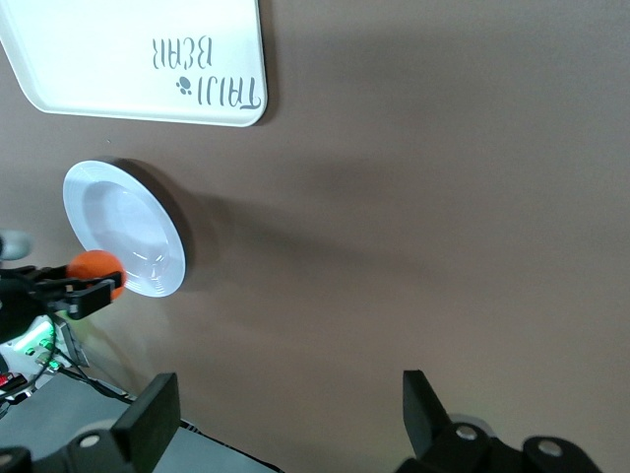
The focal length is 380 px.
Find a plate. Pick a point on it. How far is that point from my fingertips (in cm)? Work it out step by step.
Where the fingertips would meet: pixel (292, 376), depth ≈ 16.4 cm
Plate: pixel (116, 217), depth ≈ 56.7 cm
Forward = object depth − fingertip depth = 56.7 − 16.4 = 40.3 cm
Right of the fingertips ≈ -29.0 cm
Down from the fingertips ≈ -9.1 cm
Distance = √(forward² + right² + down²) = √(40.3² + (-29.0)² + (-9.1)²) = 50.5 cm
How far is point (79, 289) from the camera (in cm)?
45.0
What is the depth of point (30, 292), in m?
0.430
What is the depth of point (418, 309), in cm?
43.4
